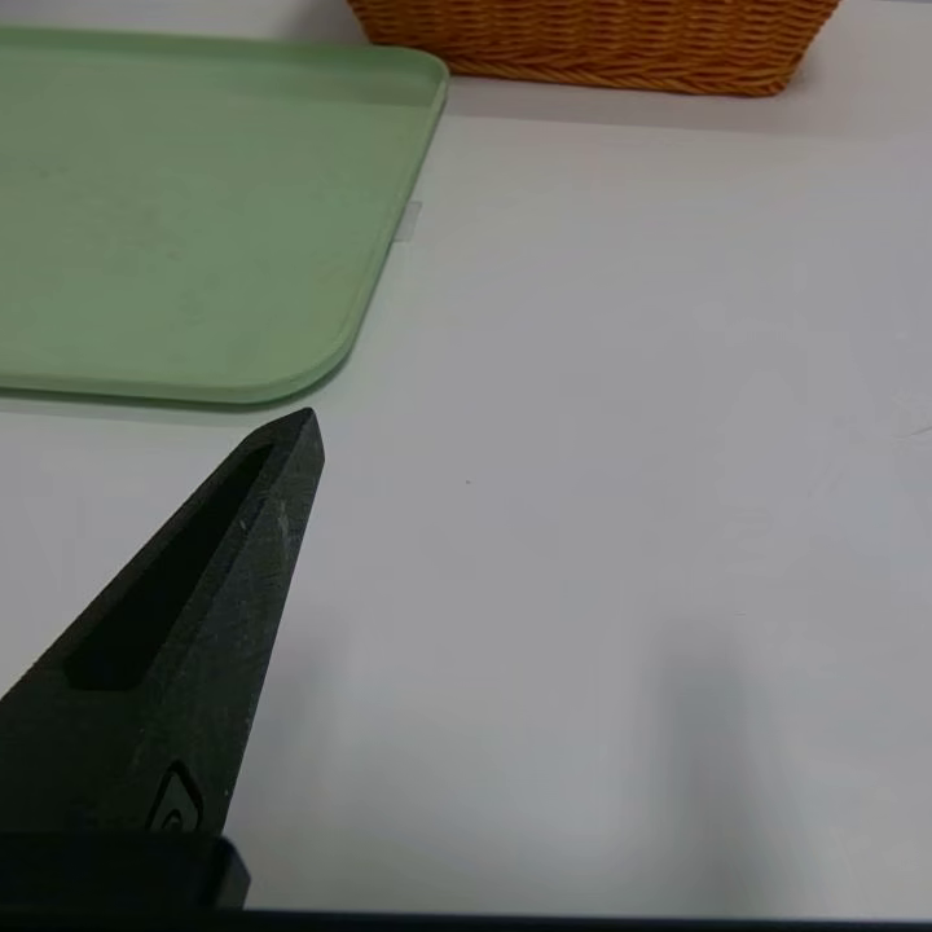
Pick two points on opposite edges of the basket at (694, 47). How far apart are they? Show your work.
Real span ≈ 20.4 cm
Edges: (410, 47), (807, 47)
Span in the image = 807 - 410 = 397 px
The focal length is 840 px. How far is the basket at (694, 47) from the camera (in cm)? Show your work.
Distance from the camera = focal length · real span / span in the image = 840 · 20.4 / 397 = 43.2 cm
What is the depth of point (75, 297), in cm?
30.9
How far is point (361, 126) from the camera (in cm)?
40.5
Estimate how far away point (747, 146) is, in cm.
40.9
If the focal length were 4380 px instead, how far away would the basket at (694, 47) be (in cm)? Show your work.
Distance from the camera = focal length · real span / span in the image = 4380 · 20.4 / 397 = 225.1 cm
